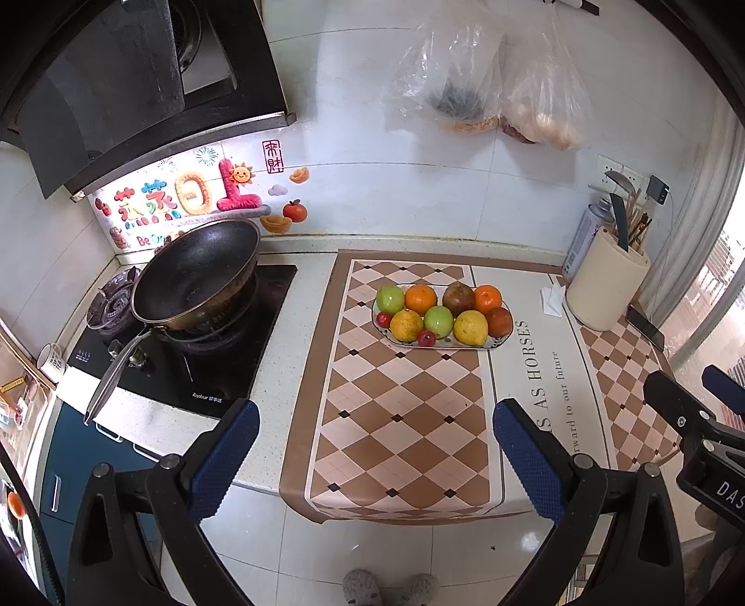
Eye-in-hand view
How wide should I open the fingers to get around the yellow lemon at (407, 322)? 0.052 metres.
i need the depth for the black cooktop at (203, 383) 0.466 metres.
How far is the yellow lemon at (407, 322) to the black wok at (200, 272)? 0.488 metres.
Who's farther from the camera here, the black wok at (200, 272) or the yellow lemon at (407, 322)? The black wok.
